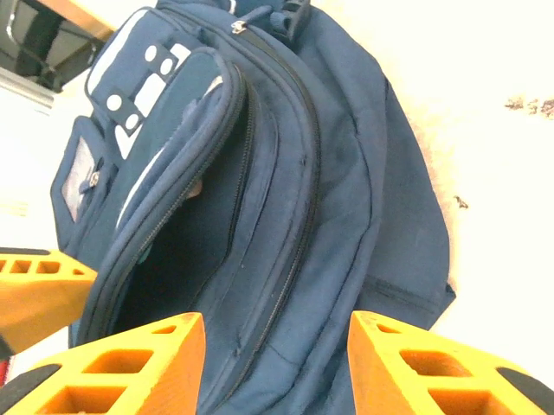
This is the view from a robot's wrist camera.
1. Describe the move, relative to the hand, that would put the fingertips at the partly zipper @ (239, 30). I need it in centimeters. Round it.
left by 3; up by 8; forward by 22
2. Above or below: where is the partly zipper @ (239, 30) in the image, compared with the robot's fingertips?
above
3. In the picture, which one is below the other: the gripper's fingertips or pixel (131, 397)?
pixel (131, 397)
